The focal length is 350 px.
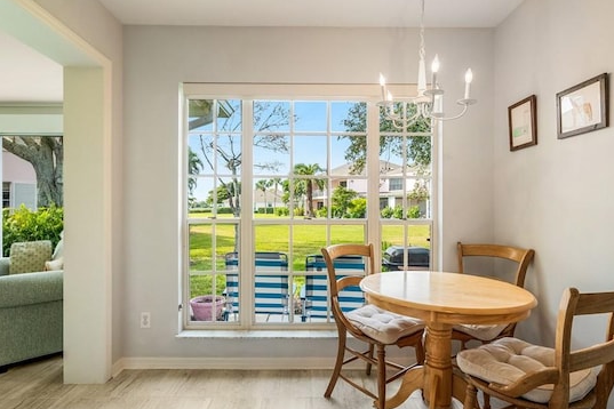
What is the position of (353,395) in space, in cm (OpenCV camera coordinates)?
(29, 119, 216)

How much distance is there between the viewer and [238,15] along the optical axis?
2.39m

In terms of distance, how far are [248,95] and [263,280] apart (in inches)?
55.4

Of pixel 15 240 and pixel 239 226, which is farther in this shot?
pixel 15 240

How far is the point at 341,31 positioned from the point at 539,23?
124 centimetres

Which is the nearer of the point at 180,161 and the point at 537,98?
the point at 537,98

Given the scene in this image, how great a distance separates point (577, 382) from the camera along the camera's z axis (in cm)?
131

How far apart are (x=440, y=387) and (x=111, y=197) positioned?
2.29 m

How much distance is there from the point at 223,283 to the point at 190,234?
459 millimetres

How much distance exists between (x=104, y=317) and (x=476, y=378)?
7.32 feet

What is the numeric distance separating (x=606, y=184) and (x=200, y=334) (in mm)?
2603

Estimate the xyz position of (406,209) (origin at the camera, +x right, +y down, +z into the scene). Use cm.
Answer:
(77, 4, 269)

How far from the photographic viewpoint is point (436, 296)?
1.59m

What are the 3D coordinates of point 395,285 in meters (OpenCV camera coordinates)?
(0.46, 0.42, 1.80)

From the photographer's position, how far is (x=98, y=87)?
230 cm

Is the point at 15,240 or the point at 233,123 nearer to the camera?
the point at 233,123

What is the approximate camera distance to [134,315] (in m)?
2.53

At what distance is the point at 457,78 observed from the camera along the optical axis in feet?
8.35

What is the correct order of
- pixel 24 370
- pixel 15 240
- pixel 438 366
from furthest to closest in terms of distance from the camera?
1. pixel 15 240
2. pixel 24 370
3. pixel 438 366

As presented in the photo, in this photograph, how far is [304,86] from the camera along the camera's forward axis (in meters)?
2.56

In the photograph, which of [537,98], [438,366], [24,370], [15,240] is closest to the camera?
[438,366]

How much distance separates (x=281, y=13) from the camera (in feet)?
7.74

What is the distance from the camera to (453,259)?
254cm
